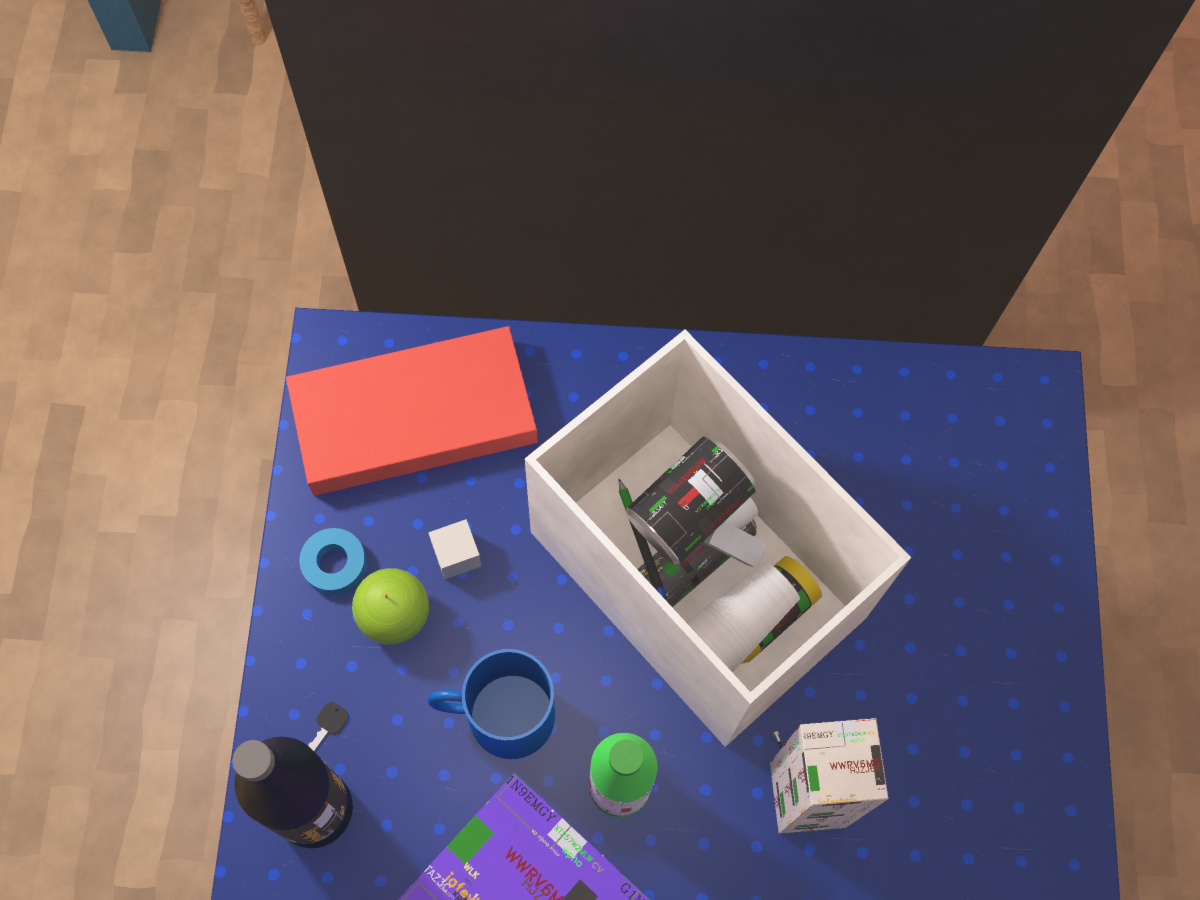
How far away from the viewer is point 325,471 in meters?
1.524

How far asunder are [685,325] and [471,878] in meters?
0.965

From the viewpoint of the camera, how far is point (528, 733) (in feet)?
4.462

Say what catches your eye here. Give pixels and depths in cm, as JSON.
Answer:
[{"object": "mug", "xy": [504, 703], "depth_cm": 147.5}, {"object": "cube", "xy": [455, 549], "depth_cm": 149.4}]

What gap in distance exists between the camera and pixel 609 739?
1337 mm

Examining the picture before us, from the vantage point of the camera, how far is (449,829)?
1.434 meters

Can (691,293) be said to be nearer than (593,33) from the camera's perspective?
No

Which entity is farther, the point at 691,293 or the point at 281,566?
the point at 691,293

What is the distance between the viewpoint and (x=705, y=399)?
1449mm

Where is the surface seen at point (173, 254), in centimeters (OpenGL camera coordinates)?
(-71.1, 32.6, -243.6)

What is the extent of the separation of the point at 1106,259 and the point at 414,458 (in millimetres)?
1442

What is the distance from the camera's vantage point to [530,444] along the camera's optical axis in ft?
5.186

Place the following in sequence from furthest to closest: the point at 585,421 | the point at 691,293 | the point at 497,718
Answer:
the point at 691,293, the point at 497,718, the point at 585,421

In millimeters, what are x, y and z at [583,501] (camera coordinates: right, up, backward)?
(-18, -55, -1555)

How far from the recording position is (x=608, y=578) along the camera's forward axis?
1.388 meters

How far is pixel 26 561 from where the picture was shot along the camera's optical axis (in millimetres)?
2242

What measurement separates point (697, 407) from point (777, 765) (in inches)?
14.26

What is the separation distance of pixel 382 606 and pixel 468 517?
0.156m
